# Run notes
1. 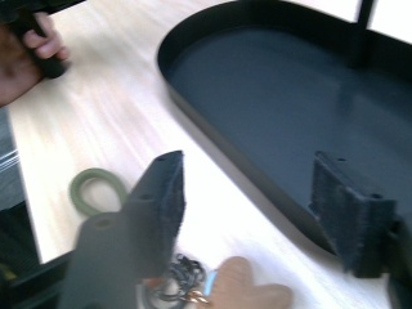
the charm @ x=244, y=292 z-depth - 5.8 inches.
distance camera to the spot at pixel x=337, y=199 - 3.2 inches.
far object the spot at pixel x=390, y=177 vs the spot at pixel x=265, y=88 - The spot at pixel x=265, y=88.
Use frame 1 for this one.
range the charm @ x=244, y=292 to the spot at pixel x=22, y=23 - 11.7 inches.
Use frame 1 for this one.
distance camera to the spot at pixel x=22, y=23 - 10.5 inches.
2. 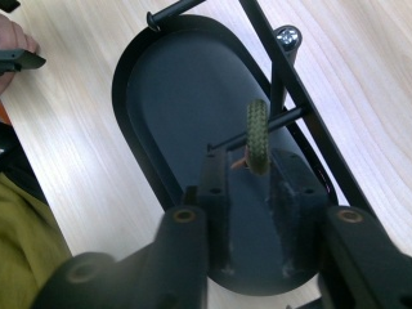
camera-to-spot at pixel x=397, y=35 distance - 10.7 inches.
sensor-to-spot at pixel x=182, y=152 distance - 12.3 inches.
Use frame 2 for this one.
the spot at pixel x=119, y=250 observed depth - 12.8 inches.
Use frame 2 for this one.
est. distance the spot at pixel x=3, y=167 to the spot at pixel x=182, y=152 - 15.6 inches.
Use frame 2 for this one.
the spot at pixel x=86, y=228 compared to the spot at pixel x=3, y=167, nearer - The spot at pixel x=86, y=228.
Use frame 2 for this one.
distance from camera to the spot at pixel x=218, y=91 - 12.0 inches.
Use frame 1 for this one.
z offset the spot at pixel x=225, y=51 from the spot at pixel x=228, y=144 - 4.2 inches.
